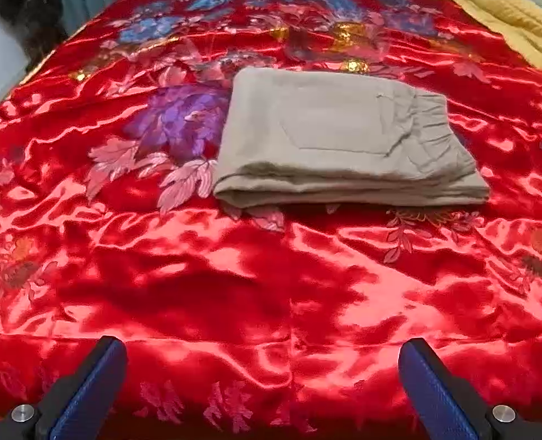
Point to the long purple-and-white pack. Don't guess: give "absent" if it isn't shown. absent
